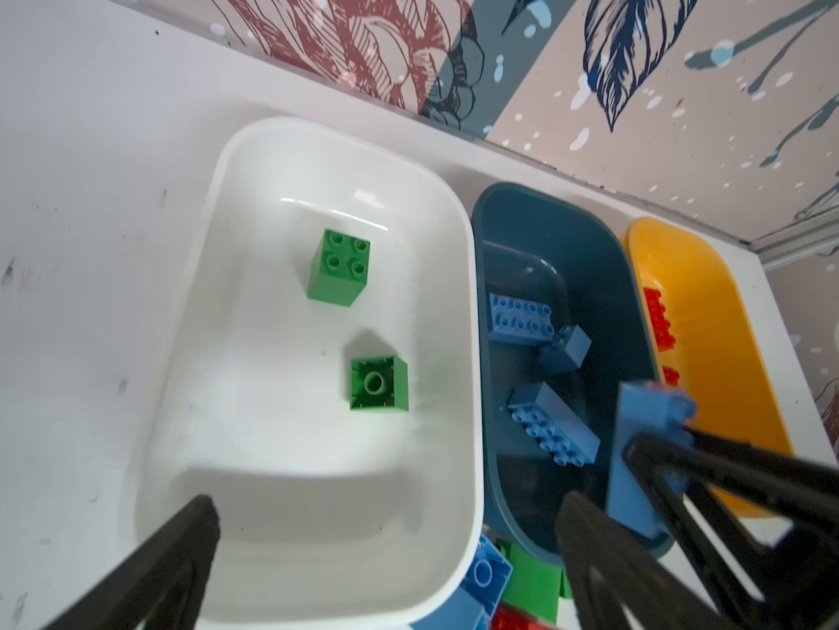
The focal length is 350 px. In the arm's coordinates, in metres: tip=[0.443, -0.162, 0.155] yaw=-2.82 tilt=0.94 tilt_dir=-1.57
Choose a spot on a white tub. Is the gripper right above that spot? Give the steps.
White tub: pixel (347, 495)
Where the gripper would land: (291, 489)
Offset right in the image ≈ 0.036 m
Offset up in the image ≈ -0.003 m
Image right, in the arm's axes = (cos(yaw), sin(yaw)) = (cos(-2.82), sin(-2.82)) = (-0.949, -0.316)
Image up, in the arm's axes = (-sin(yaw), cos(yaw)) = (0.316, -0.949)
Move = offset right * image right + offset up * image up = 0.036 * (-0.949, -0.316) + (-0.003) * (0.316, -0.949) = (-0.035, -0.009) m
New position = tip + move = (0.443, -0.162) + (-0.035, -0.009) = (0.408, -0.171) m
Distance to move = sqrt((-0.035)^2 + (-0.009)^2) = 0.036 m
Lined up (within 0.02 m)? 0.036 >= 0.02, so no
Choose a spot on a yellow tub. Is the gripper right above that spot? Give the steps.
Yellow tub: pixel (714, 357)
Where the gripper would land: (291, 489)
Offset right in the image ≈ 0.423 m
Offset up in the image ≈ 0.107 m
Image right, in the arm's axes = (cos(yaw), sin(yaw)) = (cos(-2.82), sin(-2.82)) = (-0.949, -0.316)
Image up, in the arm's axes = (-sin(yaw), cos(yaw)) = (0.316, -0.949)
Move = offset right * image right + offset up * image up = 0.423 * (-0.949, -0.316) + 0.107 * (0.316, -0.949) = (-0.368, -0.235) m
New position = tip + move = (0.443, -0.162) + (-0.368, -0.235) = (0.075, -0.397) m
Distance to move = sqrt((-0.368)^2 + (-0.235)^2) = 0.437 m
Lined up (within 0.02 m)? 0.437 >= 0.02, so no
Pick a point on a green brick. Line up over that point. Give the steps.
Green brick: pixel (337, 283)
Where the gripper would land: (291, 489)
Offset right in the image ≈ 0.013 m
Offset up in the image ≈ 0.114 m
Image right, in the arm's axes = (cos(yaw), sin(yaw)) = (cos(-2.82), sin(-2.82)) = (-0.949, -0.316)
Image up, in the arm's axes = (-sin(yaw), cos(yaw)) = (0.316, -0.949)
Move = offset right * image right + offset up * image up = 0.013 * (-0.949, -0.316) + 0.114 * (0.316, -0.949) = (0.024, -0.112) m
New position = tip + move = (0.443, -0.162) + (0.024, -0.112) = (0.467, -0.274) m
Distance to move = sqrt(0.024^2 + (-0.112)^2) = 0.115 m
Lined up to begin with (within 0.02 m)? 0.115 >= 0.02, so no
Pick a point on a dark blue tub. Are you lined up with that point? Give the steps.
Dark blue tub: pixel (550, 256)
Where the gripper would land: (291, 489)
Offset right in the image ≈ 0.229 m
Offset up in the image ≈ 0.187 m
Image right, in the arm's axes = (cos(yaw), sin(yaw)) = (cos(-2.82), sin(-2.82)) = (-0.949, -0.316)
Image up, in the arm's axes = (-sin(yaw), cos(yaw)) = (0.316, -0.949)
Move = offset right * image right + offset up * image up = 0.229 * (-0.949, -0.316) + 0.187 * (0.316, -0.949) = (-0.158, -0.250) m
New position = tip + move = (0.443, -0.162) + (-0.158, -0.250) = (0.285, -0.412) m
Distance to move = sqrt((-0.158)^2 + (-0.250)^2) = 0.296 m
Lined up (within 0.02 m)? 0.296 >= 0.02, so no
